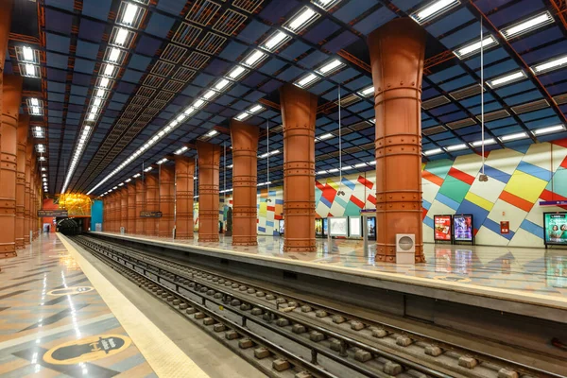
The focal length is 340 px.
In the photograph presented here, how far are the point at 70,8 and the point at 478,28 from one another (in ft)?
41.1

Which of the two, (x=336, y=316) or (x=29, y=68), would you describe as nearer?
(x=336, y=316)

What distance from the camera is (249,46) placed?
485 inches

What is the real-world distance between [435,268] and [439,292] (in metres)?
3.29

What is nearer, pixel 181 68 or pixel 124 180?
pixel 181 68

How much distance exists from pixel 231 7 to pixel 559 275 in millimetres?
11898

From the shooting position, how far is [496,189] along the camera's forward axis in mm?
21969

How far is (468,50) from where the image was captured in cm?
1198

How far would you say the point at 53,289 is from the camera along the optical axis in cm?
892

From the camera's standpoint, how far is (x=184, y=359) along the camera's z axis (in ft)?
15.2

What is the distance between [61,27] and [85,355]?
10.9 m

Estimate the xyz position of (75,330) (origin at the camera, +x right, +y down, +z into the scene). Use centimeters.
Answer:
(-350, 237, 565)

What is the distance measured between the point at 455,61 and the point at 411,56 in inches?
112

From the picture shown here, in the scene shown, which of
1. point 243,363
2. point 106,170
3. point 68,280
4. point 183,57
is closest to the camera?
point 243,363

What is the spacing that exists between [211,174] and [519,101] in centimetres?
2047

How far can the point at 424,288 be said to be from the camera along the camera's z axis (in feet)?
24.1

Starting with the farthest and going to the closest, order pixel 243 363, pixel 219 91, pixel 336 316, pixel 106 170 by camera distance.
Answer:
1. pixel 106 170
2. pixel 219 91
3. pixel 336 316
4. pixel 243 363

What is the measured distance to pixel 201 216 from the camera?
26672 mm

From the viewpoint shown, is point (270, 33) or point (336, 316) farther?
point (270, 33)

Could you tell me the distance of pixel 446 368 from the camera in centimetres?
543

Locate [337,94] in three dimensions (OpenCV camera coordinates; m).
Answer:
(2.65, -4.58, 16.39)

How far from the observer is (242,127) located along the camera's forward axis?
21453mm

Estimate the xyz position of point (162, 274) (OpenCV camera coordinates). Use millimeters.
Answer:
(-5707, 4019, 15805)
